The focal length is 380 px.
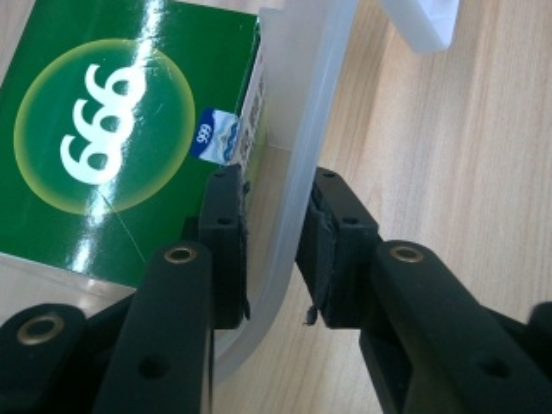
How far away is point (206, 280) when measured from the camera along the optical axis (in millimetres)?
66

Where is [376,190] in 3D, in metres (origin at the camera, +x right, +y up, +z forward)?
(0.047, 0.008, 0.181)

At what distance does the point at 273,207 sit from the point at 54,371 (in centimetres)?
13.4

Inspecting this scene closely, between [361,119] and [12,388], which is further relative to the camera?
[361,119]

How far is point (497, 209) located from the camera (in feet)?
0.587

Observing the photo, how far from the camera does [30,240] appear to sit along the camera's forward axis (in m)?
0.097

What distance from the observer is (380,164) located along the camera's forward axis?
184 mm

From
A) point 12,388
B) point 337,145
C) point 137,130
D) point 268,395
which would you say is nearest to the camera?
point 12,388

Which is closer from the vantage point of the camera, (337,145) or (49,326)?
(49,326)

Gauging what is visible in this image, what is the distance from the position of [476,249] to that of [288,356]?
0.097 meters

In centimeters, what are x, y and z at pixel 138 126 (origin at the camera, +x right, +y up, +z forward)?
(-3.9, 2.3, 10.4)

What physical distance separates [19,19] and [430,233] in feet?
0.822

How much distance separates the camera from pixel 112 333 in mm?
65

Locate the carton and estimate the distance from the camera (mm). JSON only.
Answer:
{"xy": [104, 130], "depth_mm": 103}

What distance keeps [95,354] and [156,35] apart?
0.300 feet

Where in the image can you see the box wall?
[306,121]

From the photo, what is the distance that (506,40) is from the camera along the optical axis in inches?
7.77

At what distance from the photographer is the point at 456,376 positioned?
0.162 ft

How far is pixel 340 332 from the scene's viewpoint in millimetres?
167
